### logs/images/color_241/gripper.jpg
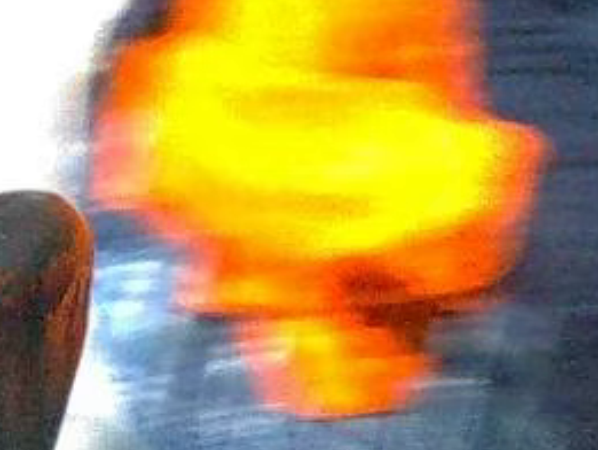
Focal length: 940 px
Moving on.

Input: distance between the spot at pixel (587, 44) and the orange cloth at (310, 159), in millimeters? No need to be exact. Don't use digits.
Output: Seventy millimetres.
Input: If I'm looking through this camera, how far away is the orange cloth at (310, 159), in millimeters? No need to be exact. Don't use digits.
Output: One hundred ninety-two millimetres.
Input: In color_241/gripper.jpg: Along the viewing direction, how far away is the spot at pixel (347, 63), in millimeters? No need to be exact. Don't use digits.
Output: Two hundred millimetres.
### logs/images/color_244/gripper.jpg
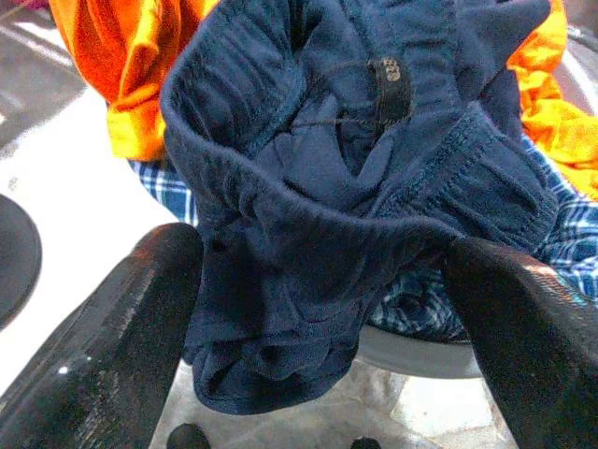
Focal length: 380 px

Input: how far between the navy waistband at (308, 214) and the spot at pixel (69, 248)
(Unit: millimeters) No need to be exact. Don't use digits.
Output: Seven hundred seventy-two millimetres.
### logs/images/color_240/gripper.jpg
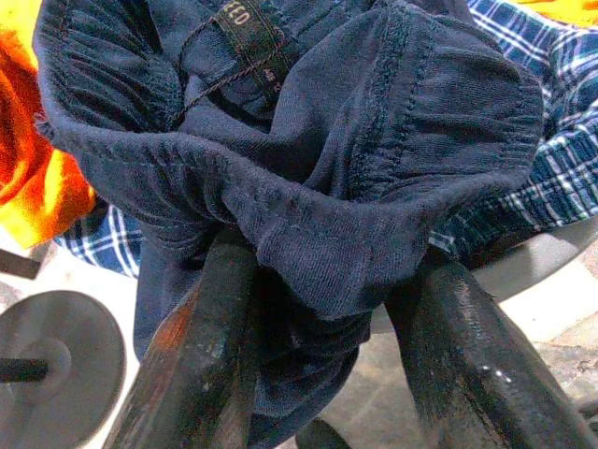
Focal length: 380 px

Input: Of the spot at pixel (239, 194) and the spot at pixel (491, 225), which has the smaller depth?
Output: The spot at pixel (239, 194).
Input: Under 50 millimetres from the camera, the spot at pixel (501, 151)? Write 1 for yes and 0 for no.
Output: 0
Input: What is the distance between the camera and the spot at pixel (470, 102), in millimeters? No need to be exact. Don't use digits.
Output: Ninety-six millimetres.
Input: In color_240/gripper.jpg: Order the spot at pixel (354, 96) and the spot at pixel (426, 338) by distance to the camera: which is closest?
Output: The spot at pixel (426, 338).
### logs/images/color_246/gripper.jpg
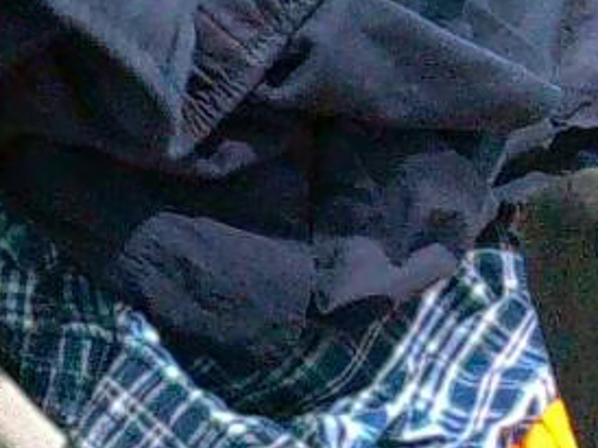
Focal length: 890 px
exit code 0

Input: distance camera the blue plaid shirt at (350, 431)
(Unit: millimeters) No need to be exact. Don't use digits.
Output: Two hundred forty-three millimetres.
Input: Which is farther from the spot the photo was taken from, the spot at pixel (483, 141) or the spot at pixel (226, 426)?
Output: The spot at pixel (483, 141).
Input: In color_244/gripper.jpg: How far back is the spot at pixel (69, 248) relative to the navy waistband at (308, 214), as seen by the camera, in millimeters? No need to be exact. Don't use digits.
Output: Six hundred thirty-one millimetres.
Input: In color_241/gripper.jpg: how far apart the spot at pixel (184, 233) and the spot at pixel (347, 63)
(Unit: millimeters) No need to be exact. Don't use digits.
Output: Fifty-one millimetres.
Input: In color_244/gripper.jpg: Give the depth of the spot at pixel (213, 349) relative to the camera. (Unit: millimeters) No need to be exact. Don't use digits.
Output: One hundred eighteen millimetres.
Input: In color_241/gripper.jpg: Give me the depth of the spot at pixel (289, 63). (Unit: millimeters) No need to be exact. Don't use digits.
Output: Two hundred millimetres.
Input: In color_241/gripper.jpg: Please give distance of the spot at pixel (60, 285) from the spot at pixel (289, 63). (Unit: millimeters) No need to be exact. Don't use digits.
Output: One hundred nineteen millimetres.
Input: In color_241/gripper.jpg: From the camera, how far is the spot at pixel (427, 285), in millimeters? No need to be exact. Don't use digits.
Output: One hundred eighty-eight millimetres.
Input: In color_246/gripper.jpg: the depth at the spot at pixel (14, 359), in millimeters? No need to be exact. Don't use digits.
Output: Two hundred sixty-seven millimetres.
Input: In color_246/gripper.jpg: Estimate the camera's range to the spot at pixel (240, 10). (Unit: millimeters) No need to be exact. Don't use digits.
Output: Two hundred seventy-three millimetres.
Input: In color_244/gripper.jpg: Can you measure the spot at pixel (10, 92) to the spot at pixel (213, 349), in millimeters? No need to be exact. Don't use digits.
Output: Nine hundred forty-two millimetres.
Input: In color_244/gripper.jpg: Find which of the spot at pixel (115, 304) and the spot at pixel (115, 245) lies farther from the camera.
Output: The spot at pixel (115, 245).
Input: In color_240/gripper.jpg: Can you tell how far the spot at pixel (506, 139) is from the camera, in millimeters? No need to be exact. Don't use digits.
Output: Ninety-three millimetres.
